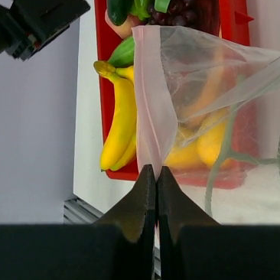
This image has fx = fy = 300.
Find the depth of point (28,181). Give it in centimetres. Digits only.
81.8
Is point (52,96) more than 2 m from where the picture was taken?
No
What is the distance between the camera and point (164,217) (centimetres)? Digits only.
8.5
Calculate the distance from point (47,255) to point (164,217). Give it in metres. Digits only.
0.055
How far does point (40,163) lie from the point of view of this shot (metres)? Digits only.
0.829
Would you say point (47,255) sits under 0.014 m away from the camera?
No
